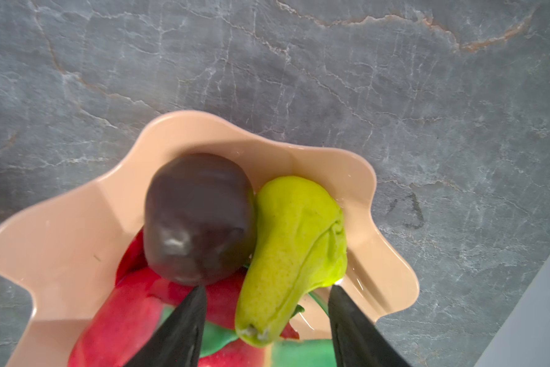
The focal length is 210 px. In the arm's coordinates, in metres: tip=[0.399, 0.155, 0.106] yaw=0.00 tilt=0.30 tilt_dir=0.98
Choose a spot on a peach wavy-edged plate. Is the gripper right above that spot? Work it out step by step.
Peach wavy-edged plate: at (62, 241)
Going straight down, the gripper lands at: (264, 298)
Error right in the image ≈ -0.104 m
Error up in the image ≈ 0.014 m
Image right, in the arm's axes = (cos(yaw), sin(yaw)) = (cos(0.00), sin(0.00)) = (1.000, 0.000)
Image up, in the arm's axes = (-sin(yaw), cos(yaw)) = (0.000, 1.000)
Move = error right · image right + error up · image up = -0.104 · (1.000, 0.000) + 0.014 · (0.000, 1.000) = (-0.104, 0.014) m
Target = tip + move = (0.399, 0.155) + (-0.104, 0.014) = (0.295, 0.169) m
Length of the move = √((-0.104)² + 0.014²) = 0.105 m
Lined up (within 0.02 m)? 0.105 ≥ 0.02, so no
